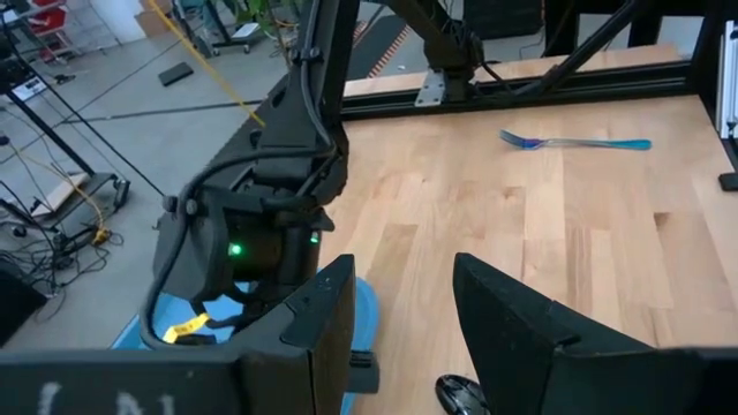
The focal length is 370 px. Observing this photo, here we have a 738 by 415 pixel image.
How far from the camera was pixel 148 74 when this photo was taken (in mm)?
4790

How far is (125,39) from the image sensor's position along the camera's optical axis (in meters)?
5.82

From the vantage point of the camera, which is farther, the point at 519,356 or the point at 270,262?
the point at 270,262

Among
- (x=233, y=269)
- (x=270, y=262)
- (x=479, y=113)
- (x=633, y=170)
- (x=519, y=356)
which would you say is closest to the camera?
(x=519, y=356)

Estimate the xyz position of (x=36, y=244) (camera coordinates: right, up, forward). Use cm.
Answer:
(-214.8, -21.3, 236.3)

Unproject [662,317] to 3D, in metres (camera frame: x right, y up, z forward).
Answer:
(0.276, -0.101, 0.351)

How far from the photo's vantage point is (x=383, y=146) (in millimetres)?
687

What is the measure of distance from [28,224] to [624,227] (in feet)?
10.58

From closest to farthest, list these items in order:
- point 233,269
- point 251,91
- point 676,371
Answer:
1. point 676,371
2. point 233,269
3. point 251,91

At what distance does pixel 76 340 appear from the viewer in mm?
1772

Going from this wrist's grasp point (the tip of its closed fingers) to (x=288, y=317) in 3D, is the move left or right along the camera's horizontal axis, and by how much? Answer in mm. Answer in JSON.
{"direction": "left", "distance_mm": 25}

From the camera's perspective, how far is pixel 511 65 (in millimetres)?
752

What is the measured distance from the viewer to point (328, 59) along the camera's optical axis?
1.027 feet

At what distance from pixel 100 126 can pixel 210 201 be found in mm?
4674

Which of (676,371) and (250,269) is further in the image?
(250,269)

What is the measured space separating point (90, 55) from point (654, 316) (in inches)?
303.98

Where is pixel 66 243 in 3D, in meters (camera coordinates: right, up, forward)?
(-1.922, -0.202, 2.321)

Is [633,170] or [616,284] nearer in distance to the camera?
[616,284]

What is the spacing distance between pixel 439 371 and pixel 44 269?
2696mm

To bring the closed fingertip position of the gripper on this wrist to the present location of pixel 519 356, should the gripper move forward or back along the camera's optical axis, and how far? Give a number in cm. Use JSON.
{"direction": "back", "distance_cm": 3.8}

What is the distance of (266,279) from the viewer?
0.29 meters

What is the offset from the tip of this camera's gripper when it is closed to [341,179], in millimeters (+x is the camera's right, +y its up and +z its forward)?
(-35, 46, 200)

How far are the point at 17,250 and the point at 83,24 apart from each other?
16.603 ft

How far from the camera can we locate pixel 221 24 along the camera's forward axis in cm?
438.1

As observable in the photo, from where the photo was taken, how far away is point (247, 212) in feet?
0.86

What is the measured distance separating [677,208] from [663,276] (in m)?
0.10

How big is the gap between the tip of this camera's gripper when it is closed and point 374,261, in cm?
39.7
